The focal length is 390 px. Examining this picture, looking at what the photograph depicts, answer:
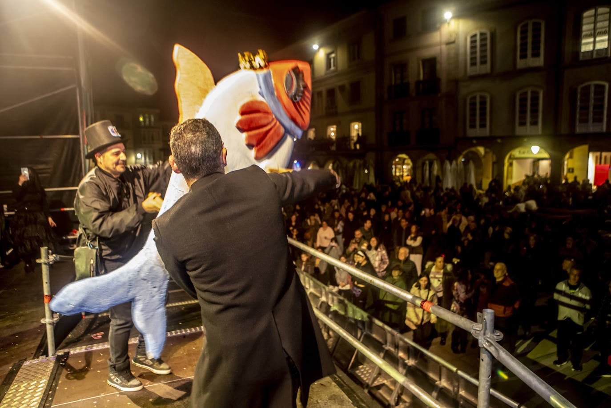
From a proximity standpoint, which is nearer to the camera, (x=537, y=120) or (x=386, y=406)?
(x=386, y=406)

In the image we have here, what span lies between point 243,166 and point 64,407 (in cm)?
210

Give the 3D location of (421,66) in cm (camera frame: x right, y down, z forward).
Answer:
(745, -881, 2488)

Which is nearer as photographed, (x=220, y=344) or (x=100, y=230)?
(x=220, y=344)

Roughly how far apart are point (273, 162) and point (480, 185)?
23.0 m

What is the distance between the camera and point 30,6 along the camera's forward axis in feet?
16.9

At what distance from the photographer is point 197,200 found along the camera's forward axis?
1554mm

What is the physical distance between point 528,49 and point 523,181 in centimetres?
791

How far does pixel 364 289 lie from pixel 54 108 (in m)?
6.22

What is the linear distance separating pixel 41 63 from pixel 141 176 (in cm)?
499

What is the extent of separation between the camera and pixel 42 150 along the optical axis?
7023 mm

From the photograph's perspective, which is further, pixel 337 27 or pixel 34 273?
pixel 337 27

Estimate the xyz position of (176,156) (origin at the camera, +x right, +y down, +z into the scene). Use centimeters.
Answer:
(-55, -20, 165)

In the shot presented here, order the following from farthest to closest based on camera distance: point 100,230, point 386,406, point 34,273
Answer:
point 34,273 > point 386,406 > point 100,230

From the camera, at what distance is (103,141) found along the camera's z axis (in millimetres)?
2939

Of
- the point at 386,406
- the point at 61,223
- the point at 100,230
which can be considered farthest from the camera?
the point at 61,223

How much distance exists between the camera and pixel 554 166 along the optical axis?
65.0 feet

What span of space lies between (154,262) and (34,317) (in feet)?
9.28

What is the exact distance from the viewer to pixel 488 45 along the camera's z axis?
2170 cm

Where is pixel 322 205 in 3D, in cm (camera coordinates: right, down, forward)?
(53, 5, 1204)

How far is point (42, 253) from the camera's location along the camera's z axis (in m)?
3.43

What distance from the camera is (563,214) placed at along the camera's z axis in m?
10.0

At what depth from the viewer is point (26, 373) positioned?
3.15 metres
